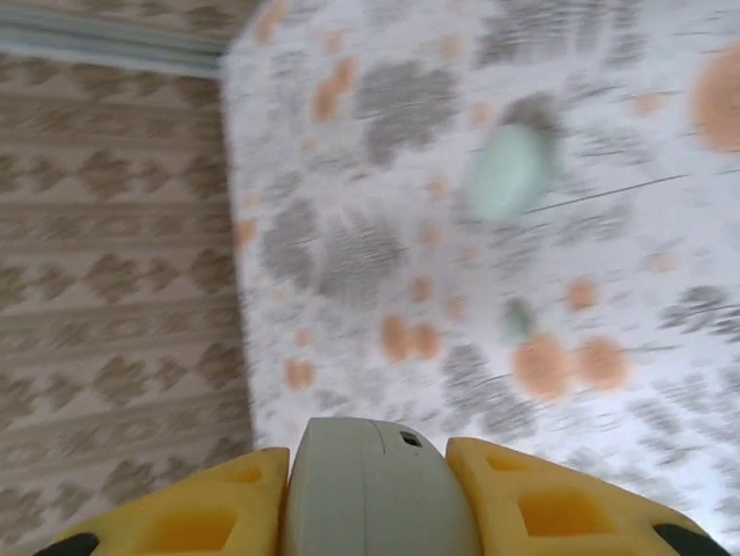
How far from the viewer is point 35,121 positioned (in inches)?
26.76

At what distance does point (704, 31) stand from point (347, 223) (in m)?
0.316

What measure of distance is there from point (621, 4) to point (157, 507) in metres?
0.294

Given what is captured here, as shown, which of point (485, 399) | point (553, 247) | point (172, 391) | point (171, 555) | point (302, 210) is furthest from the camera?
point (172, 391)

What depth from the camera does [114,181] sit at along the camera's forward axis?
0.729 m

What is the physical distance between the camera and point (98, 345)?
27.92 inches

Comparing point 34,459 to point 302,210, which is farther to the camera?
point 34,459

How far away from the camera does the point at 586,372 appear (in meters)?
0.293

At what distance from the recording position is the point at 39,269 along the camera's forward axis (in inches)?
26.59

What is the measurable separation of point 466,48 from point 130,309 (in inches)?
23.15

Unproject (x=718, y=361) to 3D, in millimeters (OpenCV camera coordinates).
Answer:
(156, 37, 236)

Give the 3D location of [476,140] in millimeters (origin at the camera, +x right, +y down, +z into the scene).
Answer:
(70, -91, 348)

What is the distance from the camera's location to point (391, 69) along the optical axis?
1.373ft

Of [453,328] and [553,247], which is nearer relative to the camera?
[553,247]

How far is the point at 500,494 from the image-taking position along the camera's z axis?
72mm

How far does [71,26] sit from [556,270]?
2.312 ft

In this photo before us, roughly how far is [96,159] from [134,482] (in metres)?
0.447

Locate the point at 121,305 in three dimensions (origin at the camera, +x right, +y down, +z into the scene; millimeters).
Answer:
(-344, 38, 727)

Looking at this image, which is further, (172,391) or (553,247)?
(172,391)

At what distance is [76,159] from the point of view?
70.4 cm

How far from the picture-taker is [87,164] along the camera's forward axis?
711 mm

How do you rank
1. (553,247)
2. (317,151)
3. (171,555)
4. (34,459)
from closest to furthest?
1. (171,555)
2. (553,247)
3. (317,151)
4. (34,459)

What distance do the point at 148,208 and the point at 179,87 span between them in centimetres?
19.1
